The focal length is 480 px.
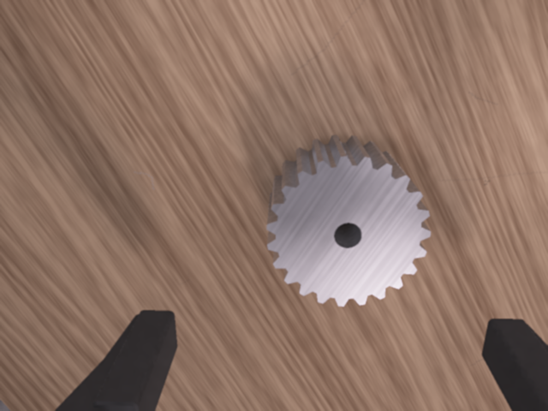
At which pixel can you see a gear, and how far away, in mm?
(339, 201), 110 mm

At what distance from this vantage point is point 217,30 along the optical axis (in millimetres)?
119

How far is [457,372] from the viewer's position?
0.15 m

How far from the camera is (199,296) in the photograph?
14.5 centimetres

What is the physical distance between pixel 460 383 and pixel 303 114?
0.10m

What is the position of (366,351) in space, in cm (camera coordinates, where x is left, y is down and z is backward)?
(-2.9, 4.6, -15.1)

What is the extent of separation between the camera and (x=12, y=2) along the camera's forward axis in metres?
0.12

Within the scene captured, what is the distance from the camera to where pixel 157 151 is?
0.13 meters

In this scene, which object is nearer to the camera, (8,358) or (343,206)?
(343,206)

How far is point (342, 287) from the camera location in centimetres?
11.7

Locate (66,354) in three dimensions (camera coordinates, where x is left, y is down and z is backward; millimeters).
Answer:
(66, 48, -154)

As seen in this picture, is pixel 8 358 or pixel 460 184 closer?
pixel 460 184

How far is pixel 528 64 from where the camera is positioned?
120 mm

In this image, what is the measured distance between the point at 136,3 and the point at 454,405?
0.15m

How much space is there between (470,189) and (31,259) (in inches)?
5.02

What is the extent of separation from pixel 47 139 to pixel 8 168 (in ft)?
0.05

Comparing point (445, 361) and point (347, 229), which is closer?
point (347, 229)

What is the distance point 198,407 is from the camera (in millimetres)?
160
